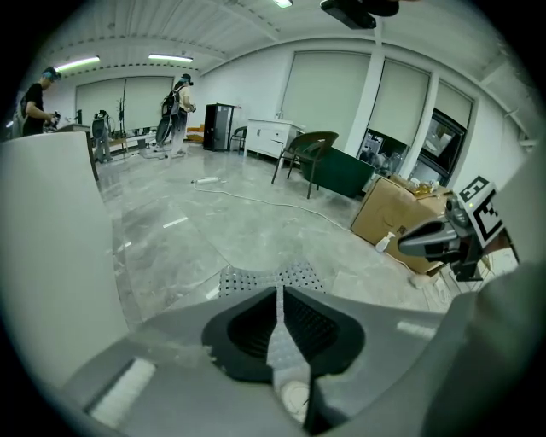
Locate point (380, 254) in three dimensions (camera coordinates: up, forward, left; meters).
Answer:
(-0.242, 0.748, -0.741)

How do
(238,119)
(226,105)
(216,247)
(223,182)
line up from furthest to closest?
(238,119) > (226,105) > (223,182) > (216,247)

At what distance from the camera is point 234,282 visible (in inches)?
15.95

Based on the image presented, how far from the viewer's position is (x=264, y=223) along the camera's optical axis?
0.79 m

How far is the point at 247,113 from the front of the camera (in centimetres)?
253.9

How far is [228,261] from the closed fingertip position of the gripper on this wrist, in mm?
476

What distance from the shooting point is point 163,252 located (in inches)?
18.26

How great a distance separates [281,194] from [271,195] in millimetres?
108

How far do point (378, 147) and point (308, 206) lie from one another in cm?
180.8

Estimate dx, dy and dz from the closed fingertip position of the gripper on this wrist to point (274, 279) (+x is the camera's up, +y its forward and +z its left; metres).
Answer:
(-0.185, 0.383, 0.012)

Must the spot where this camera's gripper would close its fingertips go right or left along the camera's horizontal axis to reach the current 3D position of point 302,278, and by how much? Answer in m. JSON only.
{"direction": "right", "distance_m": 0.095}

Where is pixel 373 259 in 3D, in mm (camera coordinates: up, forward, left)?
(-250, 701, -636)

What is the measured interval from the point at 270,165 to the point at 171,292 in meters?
2.25

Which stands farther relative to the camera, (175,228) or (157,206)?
(157,206)

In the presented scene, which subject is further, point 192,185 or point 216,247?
point 192,185

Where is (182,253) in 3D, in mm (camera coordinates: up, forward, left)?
(-144, 491, 415)

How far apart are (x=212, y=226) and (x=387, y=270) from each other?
1.10 meters

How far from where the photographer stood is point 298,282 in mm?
457

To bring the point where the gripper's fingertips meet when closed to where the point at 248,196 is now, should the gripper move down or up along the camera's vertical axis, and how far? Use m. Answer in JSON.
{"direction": "up", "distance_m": 0.250}

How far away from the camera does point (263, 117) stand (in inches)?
93.52

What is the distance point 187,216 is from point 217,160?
1.62 meters

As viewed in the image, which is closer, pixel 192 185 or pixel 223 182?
pixel 192 185

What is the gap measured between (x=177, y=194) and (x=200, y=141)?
11.796 ft

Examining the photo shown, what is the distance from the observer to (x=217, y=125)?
7.378 feet

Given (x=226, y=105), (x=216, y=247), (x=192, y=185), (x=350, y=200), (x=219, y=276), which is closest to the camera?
(x=219, y=276)

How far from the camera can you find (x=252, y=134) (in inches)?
86.08

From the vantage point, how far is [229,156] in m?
2.27
